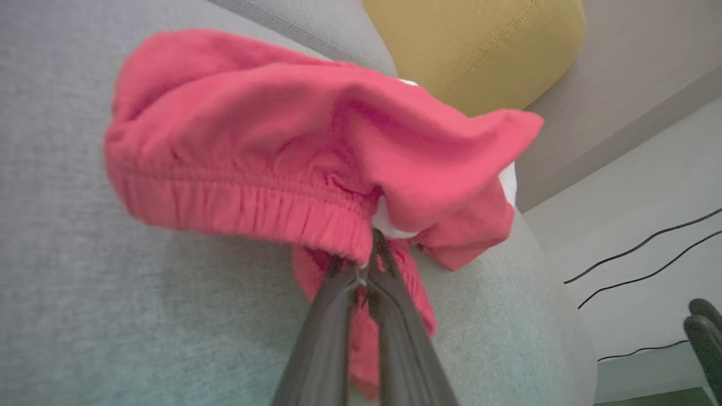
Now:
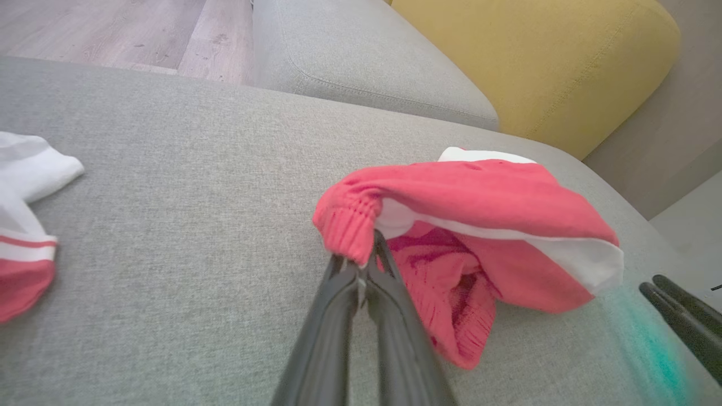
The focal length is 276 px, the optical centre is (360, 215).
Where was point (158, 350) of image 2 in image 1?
out of view
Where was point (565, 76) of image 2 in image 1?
[473, 45]
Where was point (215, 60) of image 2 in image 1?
out of view
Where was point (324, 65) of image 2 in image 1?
out of view
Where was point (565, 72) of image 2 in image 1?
[473, 40]
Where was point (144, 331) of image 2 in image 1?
out of view
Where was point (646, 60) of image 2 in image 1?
[551, 48]
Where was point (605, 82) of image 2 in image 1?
[509, 62]
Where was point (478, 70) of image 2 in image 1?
[388, 20]
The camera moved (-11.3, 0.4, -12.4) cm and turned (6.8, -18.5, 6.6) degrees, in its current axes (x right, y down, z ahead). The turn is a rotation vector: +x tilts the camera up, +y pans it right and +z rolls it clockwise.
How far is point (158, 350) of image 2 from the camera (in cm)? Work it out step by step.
In image 1: out of view, so can't triangulate
Depth by eye ≈ 12.4 cm
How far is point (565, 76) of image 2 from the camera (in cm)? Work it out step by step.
In image 1: (473, 45)
Lens distortion: small
Corrected for the turn = (473, 45) rotated by (-6.8, 18.5, -6.6) degrees = (560, 42)
Parallax in y = 42 - 76 = -34 px
Pixels from centre = 42 - 215 = -173 px
Depth = (focal length * move down - pixels from centre * move ahead) / parallax = (276 * 0.4 - (-173) * (-12.4)) / (-34) = (110.4 - 2145.2) / (-34) = -2034.8 / (-34) = 59.8 cm
